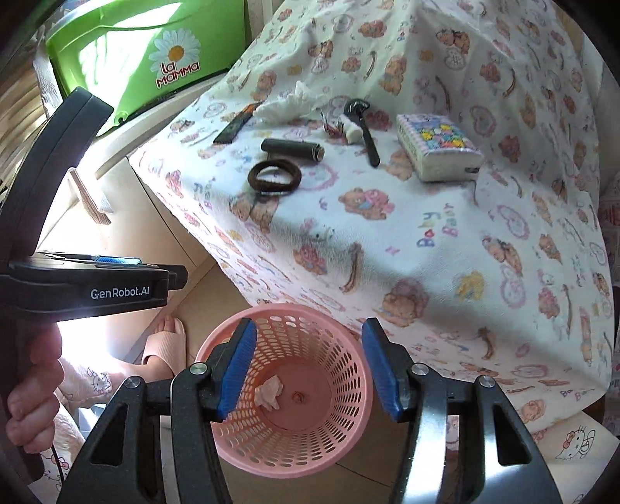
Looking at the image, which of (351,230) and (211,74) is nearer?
(351,230)

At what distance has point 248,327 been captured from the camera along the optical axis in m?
0.10

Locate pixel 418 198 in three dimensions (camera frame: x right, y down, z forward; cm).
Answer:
(7.4, -4.2, 14.6)

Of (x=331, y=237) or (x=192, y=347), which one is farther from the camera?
(x=192, y=347)

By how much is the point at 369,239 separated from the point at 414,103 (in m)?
0.17

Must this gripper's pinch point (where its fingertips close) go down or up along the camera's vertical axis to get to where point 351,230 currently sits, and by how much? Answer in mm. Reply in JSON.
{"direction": "up", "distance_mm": 54}

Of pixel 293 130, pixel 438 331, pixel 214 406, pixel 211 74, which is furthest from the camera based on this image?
pixel 211 74

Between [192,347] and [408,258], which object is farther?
[192,347]

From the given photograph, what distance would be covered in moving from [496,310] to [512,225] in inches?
3.38

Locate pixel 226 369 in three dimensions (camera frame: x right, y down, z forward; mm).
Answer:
(-29, 38, 74)

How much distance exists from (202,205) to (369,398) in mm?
282

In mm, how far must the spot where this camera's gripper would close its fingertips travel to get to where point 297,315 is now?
213

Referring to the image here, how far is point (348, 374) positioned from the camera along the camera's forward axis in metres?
0.34

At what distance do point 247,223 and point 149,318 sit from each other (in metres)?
0.51

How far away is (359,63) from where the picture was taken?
0.20 metres

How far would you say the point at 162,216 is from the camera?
406 mm

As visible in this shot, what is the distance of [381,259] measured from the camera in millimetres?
121

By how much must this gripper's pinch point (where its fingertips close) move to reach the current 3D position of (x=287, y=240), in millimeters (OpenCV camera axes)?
(-14, -49, 12)

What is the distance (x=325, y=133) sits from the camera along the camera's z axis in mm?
202

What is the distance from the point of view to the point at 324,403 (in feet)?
1.40

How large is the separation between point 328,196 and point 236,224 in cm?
6.8

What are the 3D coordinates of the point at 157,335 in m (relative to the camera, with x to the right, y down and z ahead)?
(-0.362, 0.175, 0.461)

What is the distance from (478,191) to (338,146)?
0.12m

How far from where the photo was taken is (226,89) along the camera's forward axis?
0.26 m

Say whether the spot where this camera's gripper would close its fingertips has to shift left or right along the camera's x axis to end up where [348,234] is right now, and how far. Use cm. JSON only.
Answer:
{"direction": "right", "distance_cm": 2.0}

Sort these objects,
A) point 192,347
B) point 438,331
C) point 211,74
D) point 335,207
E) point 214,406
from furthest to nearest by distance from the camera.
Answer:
point 192,347, point 211,74, point 335,207, point 438,331, point 214,406

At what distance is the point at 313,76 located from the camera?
0.753 feet
